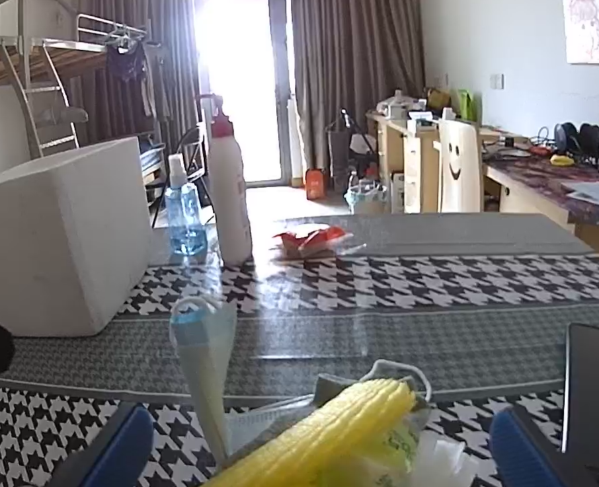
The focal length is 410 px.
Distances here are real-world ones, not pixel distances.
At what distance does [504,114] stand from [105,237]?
2208 millimetres

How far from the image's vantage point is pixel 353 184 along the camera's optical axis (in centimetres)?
299.4

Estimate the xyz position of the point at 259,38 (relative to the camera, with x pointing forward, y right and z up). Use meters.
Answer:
(3.693, -0.411, 2.022)

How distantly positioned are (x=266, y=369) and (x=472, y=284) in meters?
0.230

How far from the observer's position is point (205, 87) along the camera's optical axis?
12.406 ft

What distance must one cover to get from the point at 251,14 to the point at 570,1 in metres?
3.148

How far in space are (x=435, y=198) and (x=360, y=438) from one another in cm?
189.3

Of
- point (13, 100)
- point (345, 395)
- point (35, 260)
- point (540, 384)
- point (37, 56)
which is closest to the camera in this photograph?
point (345, 395)

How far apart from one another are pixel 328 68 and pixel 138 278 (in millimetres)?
3611

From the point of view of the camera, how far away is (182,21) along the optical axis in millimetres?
3463

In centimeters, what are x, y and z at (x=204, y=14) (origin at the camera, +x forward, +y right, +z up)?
(359.8, -95.9, 230.8)

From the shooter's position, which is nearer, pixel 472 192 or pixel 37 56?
pixel 472 192

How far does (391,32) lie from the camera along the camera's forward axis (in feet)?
11.430

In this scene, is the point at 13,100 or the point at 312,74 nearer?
the point at 13,100

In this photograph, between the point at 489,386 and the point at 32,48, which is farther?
the point at 32,48

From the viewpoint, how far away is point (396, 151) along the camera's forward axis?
2698 mm

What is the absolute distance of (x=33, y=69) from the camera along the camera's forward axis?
7.020 feet

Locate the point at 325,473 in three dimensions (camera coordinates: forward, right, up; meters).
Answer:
(0.148, 0.010, -0.092)

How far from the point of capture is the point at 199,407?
20.4 centimetres

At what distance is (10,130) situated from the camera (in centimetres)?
272.7

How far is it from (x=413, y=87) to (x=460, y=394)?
3.858m

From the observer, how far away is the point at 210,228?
60.5cm

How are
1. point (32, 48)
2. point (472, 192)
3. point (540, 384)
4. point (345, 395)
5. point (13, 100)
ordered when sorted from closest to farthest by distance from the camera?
point (345, 395), point (540, 384), point (472, 192), point (32, 48), point (13, 100)
